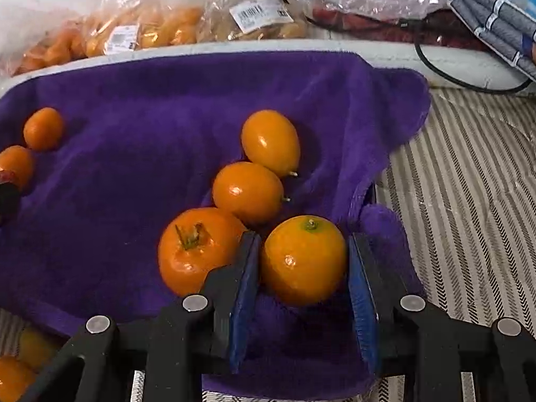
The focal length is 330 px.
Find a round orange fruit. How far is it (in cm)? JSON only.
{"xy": [304, 259], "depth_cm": 10.1}
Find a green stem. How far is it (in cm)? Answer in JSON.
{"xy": [193, 242], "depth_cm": 11.6}
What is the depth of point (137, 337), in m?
0.064
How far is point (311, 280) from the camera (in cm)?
10.0
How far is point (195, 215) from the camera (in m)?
0.126
